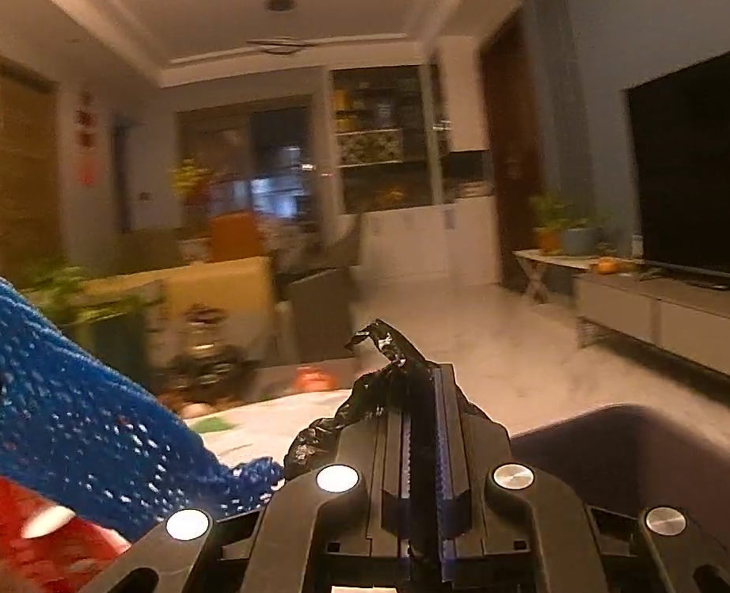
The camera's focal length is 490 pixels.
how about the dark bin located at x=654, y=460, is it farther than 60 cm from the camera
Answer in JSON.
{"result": false}
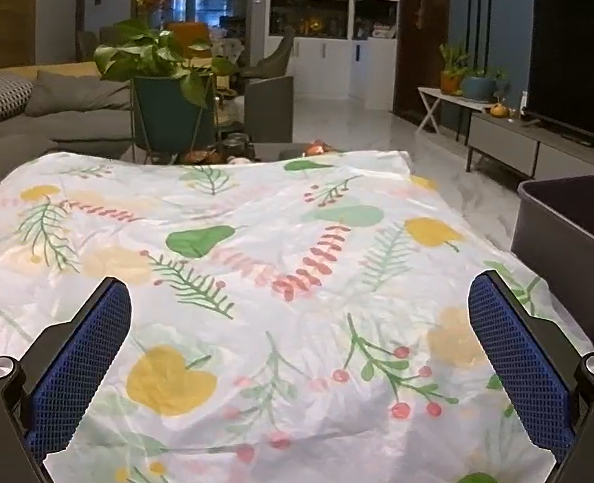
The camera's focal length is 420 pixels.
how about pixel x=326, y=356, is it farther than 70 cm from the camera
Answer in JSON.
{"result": false}
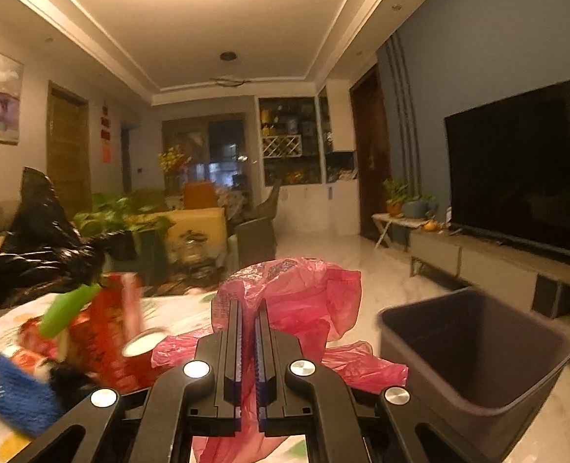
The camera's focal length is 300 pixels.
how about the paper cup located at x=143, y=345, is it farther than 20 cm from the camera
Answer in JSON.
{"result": true}
